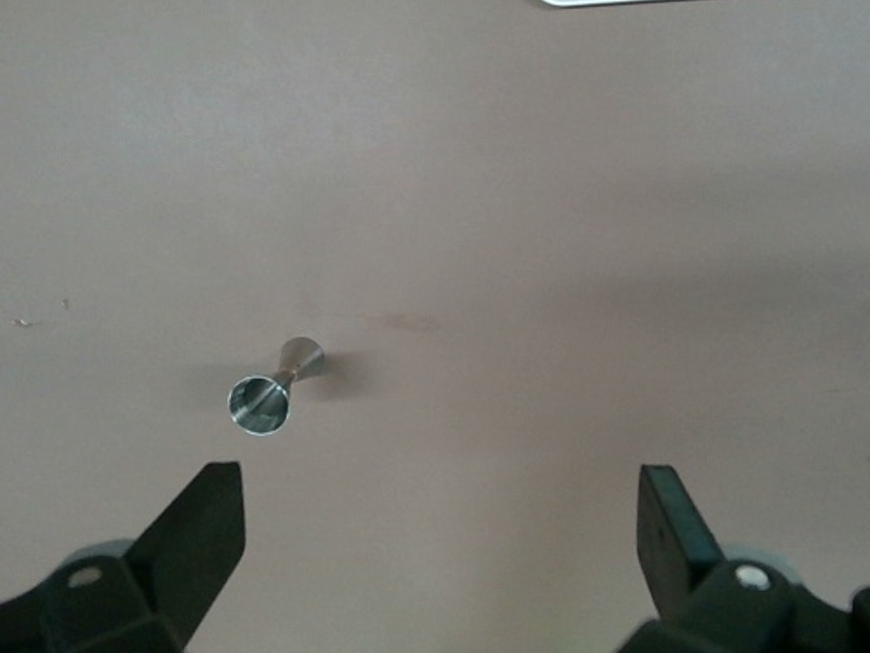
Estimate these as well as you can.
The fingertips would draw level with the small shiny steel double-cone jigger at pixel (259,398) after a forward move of 35.1 centimetres.
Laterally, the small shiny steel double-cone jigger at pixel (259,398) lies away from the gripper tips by 16.4 centimetres to the left.
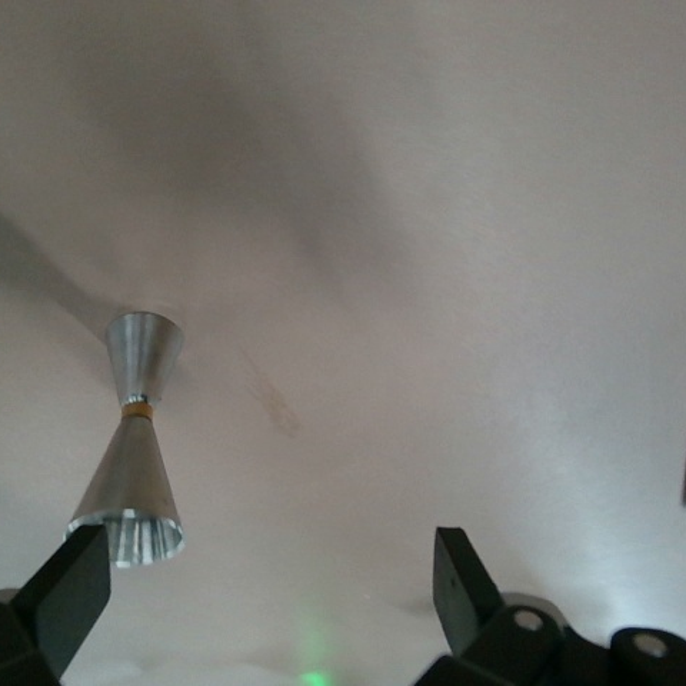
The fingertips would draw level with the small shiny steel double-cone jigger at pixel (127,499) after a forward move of 5.1 centimetres.
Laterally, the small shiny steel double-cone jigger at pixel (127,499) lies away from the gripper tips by 5.9 centimetres to the left.
